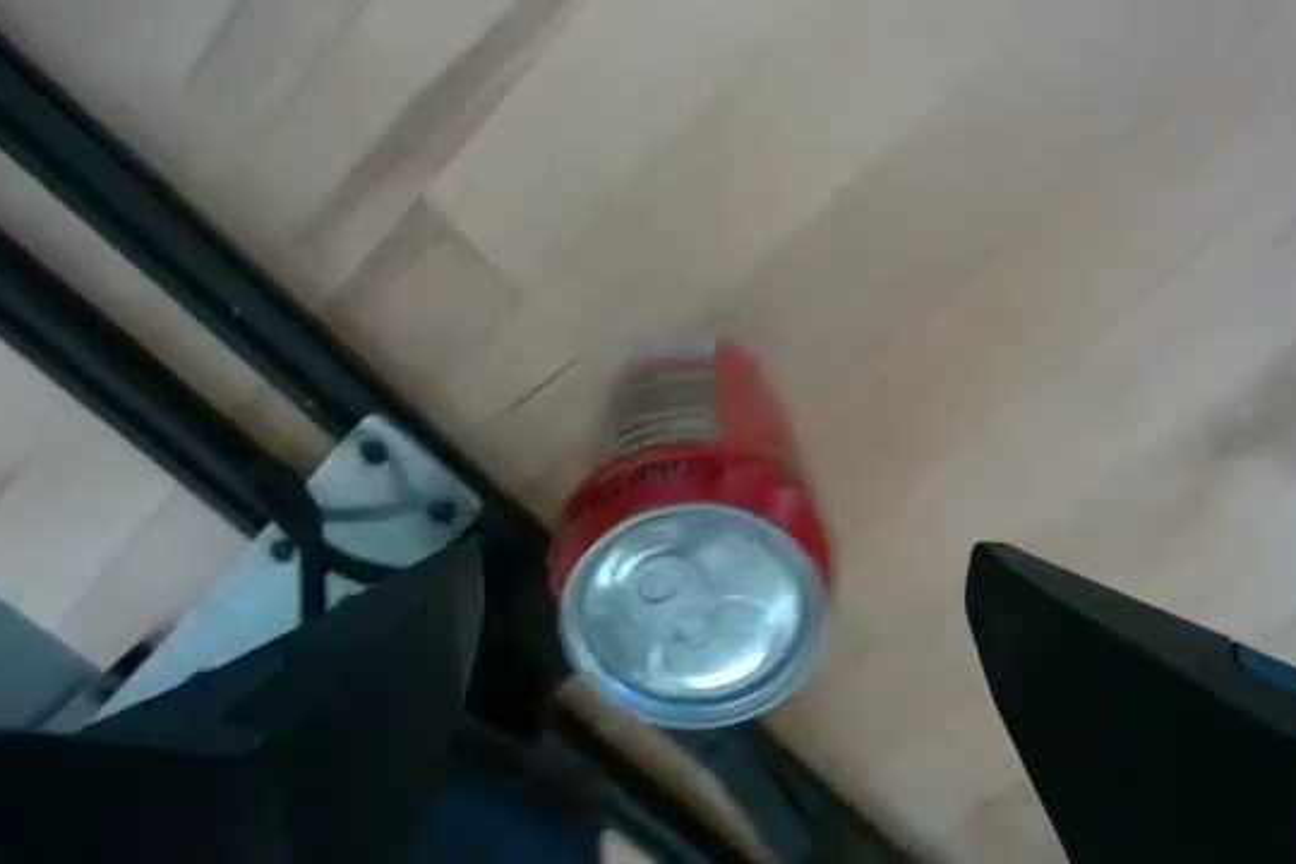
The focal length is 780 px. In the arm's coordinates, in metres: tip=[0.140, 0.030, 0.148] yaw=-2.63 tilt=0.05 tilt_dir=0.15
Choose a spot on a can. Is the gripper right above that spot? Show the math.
Can: pixel (690, 560)
Where the gripper would land: (706, 426)
Gap right in the image ≈ -0.003 m
Gap up in the image ≈ -0.020 m
Image right, in the arm's axes = (cos(yaw), sin(yaw)) = (cos(-2.63), sin(-2.63)) = (-0.872, -0.490)
Image up, in the arm's axes = (-sin(yaw), cos(yaw)) = (0.490, -0.872)
Move = gap right × image right + gap up × image up = -0.003 × (-0.872, -0.490) + (-0.020) × (0.490, -0.872) = (-0.007, 0.019) m
New position = tip + move = (0.140, 0.030) + (-0.007, 0.019) = (0.133, 0.049) m
Distance to move = √((-0.007)² + 0.019²) = 0.02025 m
Lined up (within 0.02 m)? 0.02025 ≥ 0.02, so no
